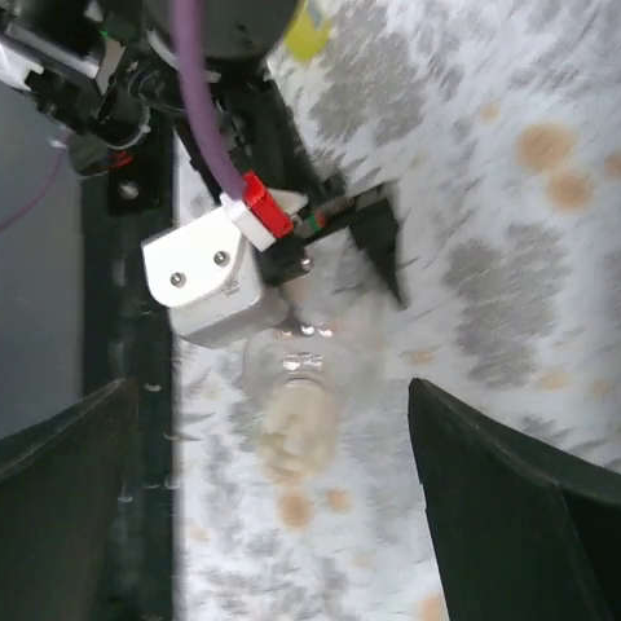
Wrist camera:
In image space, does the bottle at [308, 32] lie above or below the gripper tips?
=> above
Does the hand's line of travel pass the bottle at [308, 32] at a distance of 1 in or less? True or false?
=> false
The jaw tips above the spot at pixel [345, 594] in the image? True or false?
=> true
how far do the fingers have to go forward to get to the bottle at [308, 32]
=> around 42.2 cm
